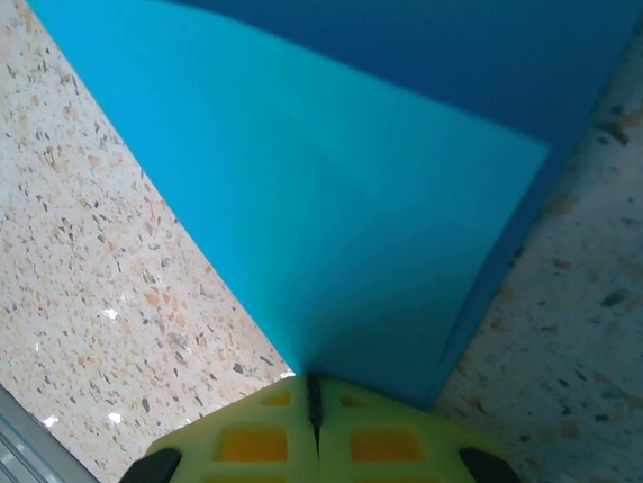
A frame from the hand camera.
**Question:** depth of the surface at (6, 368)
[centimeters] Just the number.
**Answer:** 19.0

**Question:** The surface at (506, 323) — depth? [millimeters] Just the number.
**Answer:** 68

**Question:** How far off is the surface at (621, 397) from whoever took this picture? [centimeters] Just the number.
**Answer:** 6.3

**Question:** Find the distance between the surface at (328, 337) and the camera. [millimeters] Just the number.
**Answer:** 84

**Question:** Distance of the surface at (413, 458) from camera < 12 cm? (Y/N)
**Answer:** Y.

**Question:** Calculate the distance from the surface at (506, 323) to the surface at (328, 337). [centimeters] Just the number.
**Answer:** 3.2

